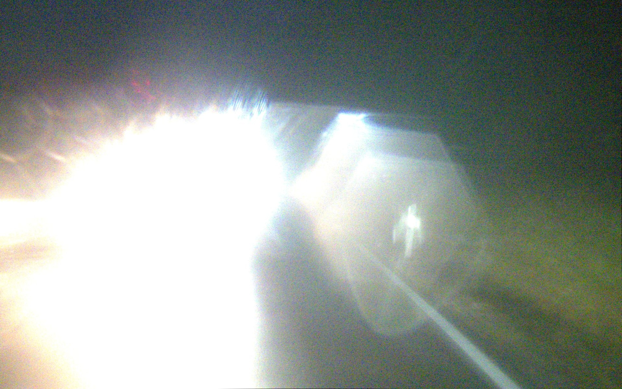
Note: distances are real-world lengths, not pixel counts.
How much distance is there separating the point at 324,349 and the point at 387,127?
4706cm

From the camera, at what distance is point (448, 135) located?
1631 inches

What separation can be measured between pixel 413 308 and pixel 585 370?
12.9ft

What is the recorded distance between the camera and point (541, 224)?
20386 mm

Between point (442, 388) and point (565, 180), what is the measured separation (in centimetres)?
1598

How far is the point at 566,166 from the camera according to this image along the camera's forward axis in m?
27.0

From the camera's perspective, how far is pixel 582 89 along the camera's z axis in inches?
959

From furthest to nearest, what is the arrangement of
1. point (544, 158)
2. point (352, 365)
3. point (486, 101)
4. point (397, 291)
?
point (486, 101) > point (544, 158) > point (397, 291) > point (352, 365)

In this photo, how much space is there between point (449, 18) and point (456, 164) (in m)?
4.85

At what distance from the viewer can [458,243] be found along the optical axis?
23145 millimetres

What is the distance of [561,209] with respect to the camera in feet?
67.6

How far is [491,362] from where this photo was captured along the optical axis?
9.10 m

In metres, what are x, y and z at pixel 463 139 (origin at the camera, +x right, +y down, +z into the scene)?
(5.71, -1.88, 40.95)

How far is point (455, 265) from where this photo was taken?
773 inches

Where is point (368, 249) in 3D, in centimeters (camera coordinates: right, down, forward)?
(128, 126, 2395)

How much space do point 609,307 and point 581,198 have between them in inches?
298

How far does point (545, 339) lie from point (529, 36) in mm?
19174

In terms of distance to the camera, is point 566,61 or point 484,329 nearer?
point 484,329

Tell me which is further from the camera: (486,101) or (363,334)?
(486,101)

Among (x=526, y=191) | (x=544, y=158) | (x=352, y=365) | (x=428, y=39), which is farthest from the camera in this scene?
(x=428, y=39)

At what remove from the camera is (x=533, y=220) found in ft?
69.8

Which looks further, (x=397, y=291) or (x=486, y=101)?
(x=486, y=101)

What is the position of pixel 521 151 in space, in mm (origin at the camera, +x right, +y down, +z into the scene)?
(5796, -1052, 30318)
